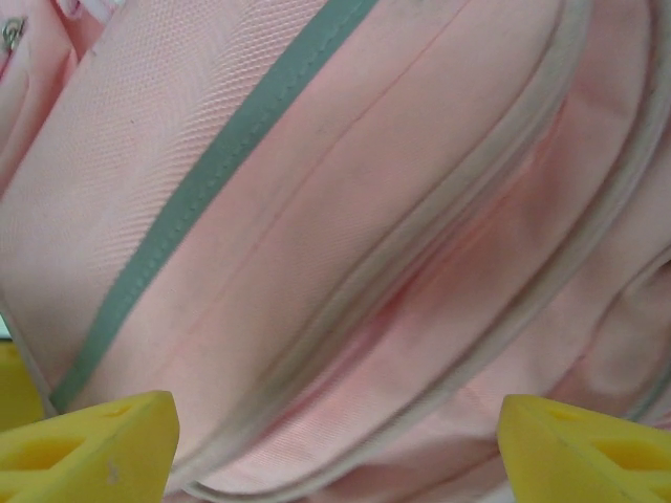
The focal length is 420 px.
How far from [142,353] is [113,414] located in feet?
0.192

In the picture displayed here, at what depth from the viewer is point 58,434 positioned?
0.072 m

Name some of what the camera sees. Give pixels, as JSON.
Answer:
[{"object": "grey-green strip", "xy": [199, 199]}]

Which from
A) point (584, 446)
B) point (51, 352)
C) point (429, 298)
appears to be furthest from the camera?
point (51, 352)

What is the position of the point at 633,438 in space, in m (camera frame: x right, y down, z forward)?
(0.051, 0.032, 0.071)

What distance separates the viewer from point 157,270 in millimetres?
130

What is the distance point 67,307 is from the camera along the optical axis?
15.2 cm

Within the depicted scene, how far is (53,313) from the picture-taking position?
0.156 metres

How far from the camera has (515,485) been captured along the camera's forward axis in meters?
0.087

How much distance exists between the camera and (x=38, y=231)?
15.9cm

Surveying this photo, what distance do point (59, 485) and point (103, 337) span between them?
3.74 inches

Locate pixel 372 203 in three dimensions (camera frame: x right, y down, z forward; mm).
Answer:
(10, -13, 110)

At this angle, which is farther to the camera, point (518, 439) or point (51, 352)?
point (51, 352)

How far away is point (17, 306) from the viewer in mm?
165

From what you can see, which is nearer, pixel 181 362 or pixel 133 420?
pixel 133 420

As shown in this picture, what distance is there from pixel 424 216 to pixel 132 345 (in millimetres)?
103

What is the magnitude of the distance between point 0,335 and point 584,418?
21.4 centimetres

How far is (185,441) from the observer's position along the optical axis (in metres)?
0.130
